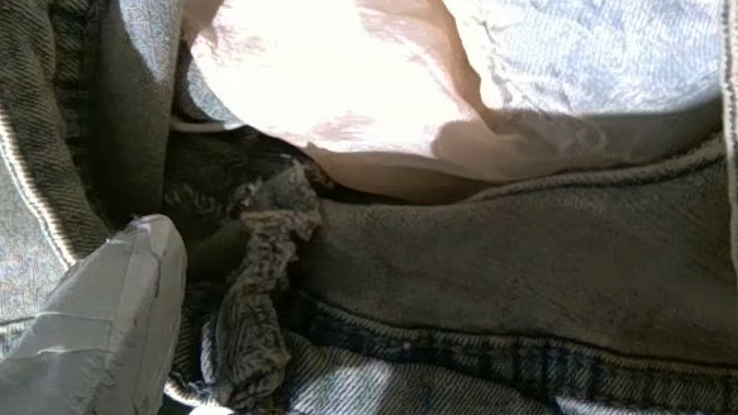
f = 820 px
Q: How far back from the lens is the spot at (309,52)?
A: That's 143 mm.
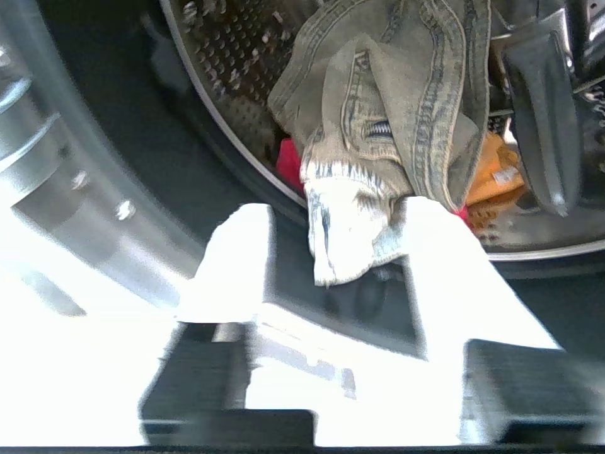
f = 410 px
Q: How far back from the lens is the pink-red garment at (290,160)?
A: That's 416 mm.
